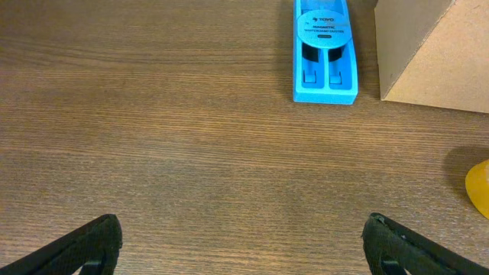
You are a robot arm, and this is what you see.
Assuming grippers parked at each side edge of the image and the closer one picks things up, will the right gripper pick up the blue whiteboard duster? yes
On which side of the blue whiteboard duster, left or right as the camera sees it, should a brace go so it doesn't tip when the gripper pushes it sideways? right
